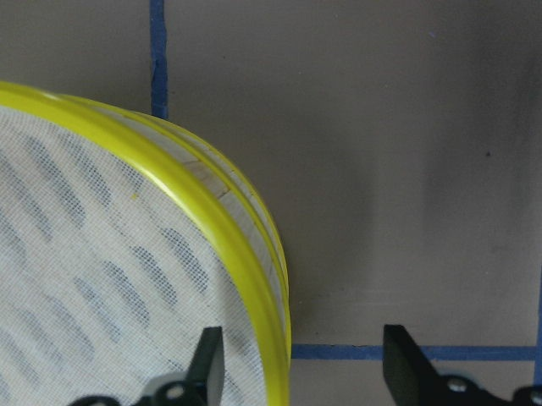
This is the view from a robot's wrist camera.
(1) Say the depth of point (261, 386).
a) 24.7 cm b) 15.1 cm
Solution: b)
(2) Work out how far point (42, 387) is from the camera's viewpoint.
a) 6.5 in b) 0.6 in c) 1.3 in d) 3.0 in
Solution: a)
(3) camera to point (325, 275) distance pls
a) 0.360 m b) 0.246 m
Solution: b)
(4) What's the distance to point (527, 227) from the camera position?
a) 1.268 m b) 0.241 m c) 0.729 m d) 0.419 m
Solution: b)
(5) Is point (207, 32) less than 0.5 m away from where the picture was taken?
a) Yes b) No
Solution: a)
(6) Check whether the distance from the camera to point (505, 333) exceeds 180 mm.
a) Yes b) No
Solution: a)
